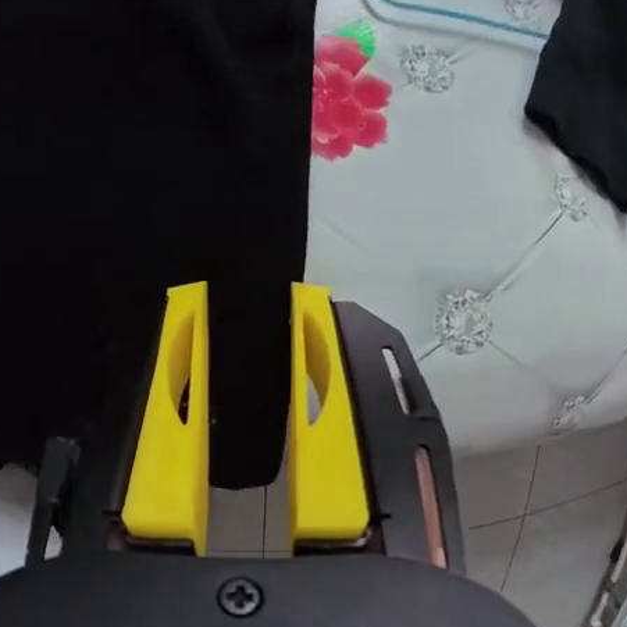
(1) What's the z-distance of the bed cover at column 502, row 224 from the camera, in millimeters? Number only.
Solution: 221
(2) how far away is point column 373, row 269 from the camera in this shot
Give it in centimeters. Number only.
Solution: 20.5
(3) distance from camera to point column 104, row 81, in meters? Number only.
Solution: 0.161
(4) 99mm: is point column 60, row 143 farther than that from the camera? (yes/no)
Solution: Yes
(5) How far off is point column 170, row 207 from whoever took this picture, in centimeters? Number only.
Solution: 17.7
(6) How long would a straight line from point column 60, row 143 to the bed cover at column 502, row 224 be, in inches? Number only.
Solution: 9.9
